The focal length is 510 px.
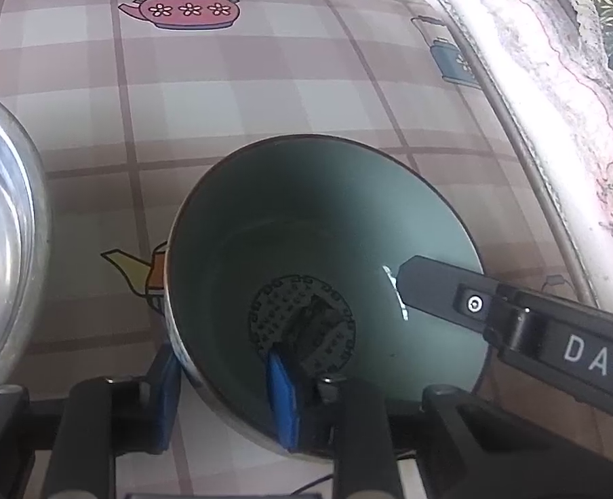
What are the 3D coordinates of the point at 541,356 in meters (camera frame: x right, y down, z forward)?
(0.061, 0.027, 0.118)

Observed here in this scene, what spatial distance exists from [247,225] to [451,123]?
0.182 meters

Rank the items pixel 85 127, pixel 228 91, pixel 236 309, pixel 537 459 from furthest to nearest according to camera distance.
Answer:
pixel 228 91
pixel 85 127
pixel 236 309
pixel 537 459

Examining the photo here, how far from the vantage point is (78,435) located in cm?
7.1

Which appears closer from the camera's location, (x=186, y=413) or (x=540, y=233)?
(x=186, y=413)

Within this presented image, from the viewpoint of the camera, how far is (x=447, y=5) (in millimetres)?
392

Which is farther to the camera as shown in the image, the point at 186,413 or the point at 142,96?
the point at 142,96

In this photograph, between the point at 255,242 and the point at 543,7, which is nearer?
the point at 255,242

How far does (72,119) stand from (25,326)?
0.416ft

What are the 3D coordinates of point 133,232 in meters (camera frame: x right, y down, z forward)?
(-0.072, -0.007, 0.202)

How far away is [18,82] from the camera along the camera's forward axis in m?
0.217

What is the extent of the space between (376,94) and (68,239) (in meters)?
0.192

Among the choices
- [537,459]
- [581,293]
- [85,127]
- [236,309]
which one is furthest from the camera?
[581,293]

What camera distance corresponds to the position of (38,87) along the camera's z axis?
8.66 inches

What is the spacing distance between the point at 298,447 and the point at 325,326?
0.275ft

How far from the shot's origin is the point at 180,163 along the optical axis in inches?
8.86

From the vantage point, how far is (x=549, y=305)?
0.388 ft

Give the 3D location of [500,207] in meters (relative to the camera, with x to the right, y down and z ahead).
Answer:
(0.115, -0.024, 0.282)

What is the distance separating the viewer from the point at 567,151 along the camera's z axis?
298 mm

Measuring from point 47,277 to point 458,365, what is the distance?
13.6 cm

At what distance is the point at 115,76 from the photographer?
0.237m

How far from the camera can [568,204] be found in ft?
0.994

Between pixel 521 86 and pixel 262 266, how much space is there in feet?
0.847
